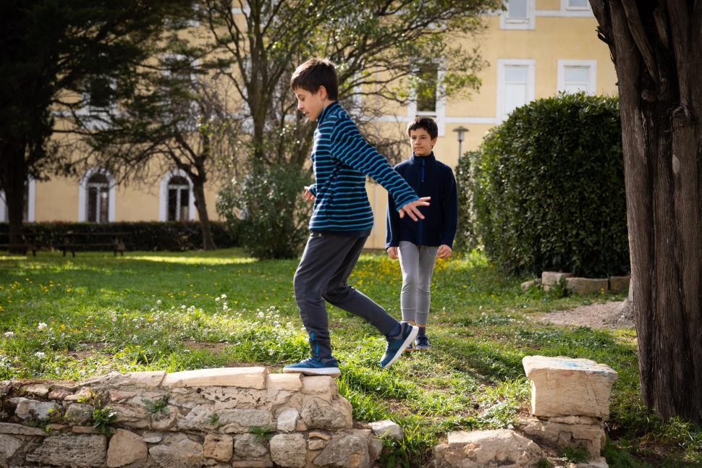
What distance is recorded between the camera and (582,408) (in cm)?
413

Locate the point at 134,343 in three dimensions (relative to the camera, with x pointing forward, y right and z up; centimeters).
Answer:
(547, -169, -86)

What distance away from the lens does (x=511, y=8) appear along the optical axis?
2558 centimetres

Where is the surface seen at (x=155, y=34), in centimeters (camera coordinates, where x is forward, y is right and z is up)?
(1894, -529, 540)

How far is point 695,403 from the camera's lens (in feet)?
14.3

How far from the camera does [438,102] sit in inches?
1008

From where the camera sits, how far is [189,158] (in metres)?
23.7

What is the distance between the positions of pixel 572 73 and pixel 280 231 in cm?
1482

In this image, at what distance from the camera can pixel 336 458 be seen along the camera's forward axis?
392 cm

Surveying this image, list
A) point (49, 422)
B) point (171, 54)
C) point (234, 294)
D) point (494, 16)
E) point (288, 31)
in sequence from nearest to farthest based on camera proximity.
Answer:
1. point (49, 422)
2. point (234, 294)
3. point (288, 31)
4. point (171, 54)
5. point (494, 16)

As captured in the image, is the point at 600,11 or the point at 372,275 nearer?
the point at 600,11

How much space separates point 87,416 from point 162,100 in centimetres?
1533

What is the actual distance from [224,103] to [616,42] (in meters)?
19.3

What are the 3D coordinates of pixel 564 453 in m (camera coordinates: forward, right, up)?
(4.04, 1.23, -1.27)

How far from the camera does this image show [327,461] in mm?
3936

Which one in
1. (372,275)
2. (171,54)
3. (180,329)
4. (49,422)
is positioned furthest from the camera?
(171,54)

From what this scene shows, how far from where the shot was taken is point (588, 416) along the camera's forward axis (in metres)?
4.15

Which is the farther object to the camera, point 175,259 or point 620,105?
point 175,259

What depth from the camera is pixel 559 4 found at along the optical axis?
2539cm

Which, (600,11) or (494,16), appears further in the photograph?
(494,16)

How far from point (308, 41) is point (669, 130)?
503 inches

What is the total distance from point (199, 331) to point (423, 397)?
2.33 metres

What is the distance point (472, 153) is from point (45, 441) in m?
13.0
